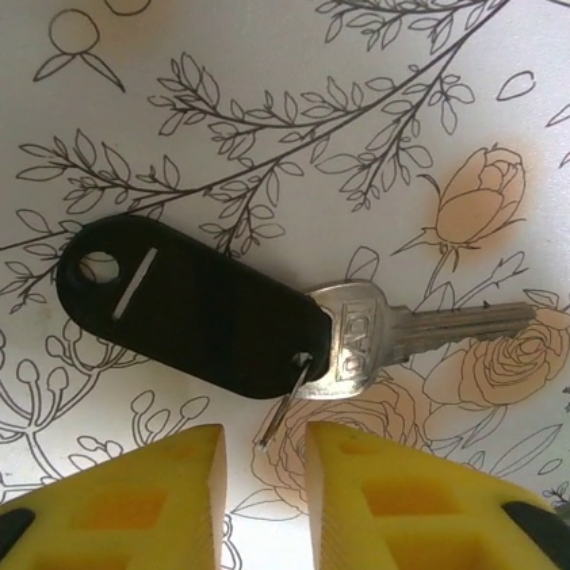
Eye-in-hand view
If someone looked at this image through the back of the sheet, on which side of the black key @ 186,306 would they see the silver key blade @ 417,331, left or right?
Answer: left
Say someone nudges the black key @ 186,306 straight away from the middle of the picture. Would it slide left or right?
Answer: left
To hold on to the silver key blade with a single half-width crop, which side should I cut away, right or left?
Answer: left
